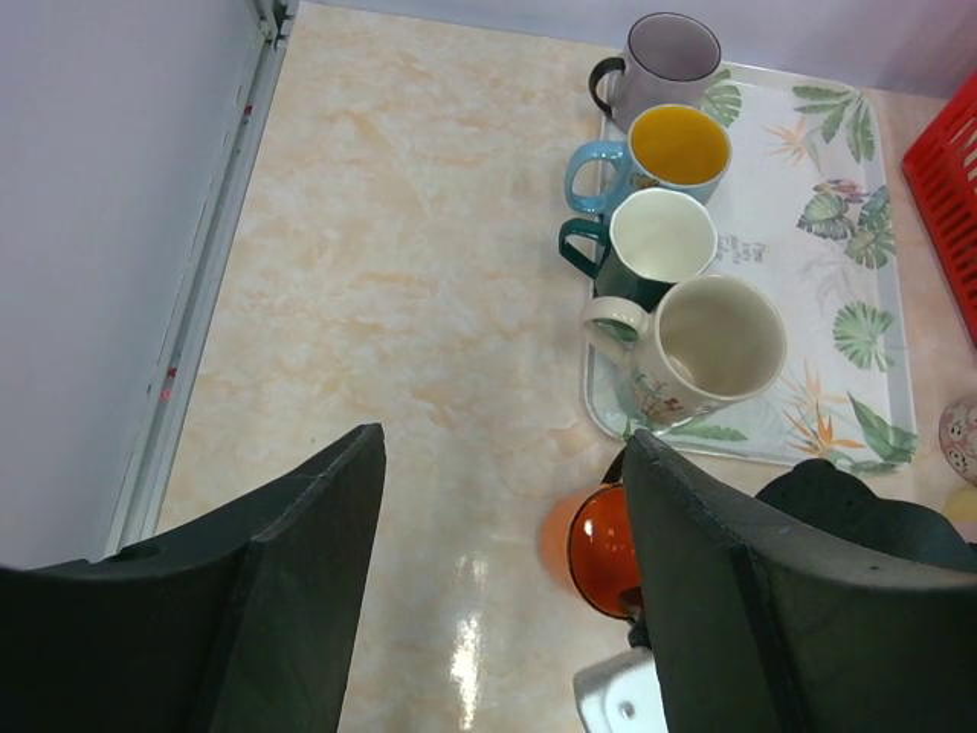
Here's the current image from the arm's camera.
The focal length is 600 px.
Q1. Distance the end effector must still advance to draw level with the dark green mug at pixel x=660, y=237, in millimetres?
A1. About 299 mm along the axis.

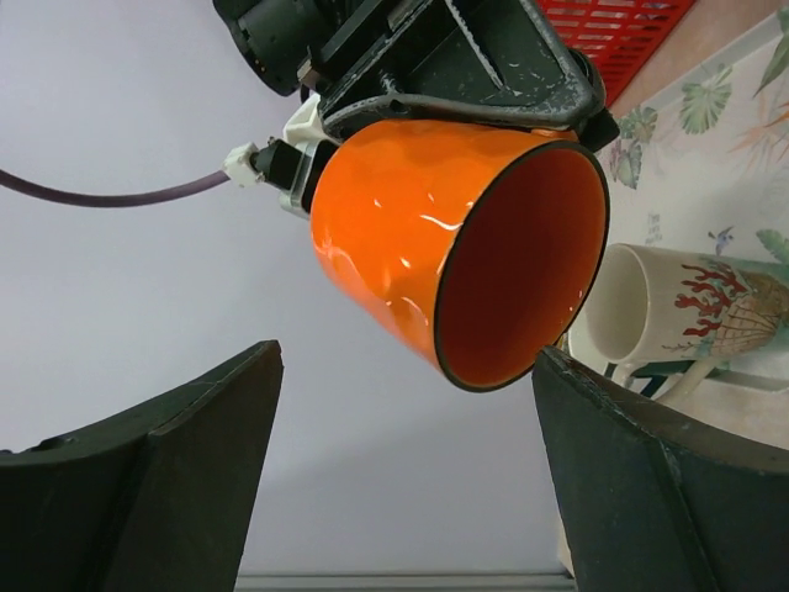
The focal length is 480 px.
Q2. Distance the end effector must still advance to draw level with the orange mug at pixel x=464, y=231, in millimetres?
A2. About 18 mm along the axis.

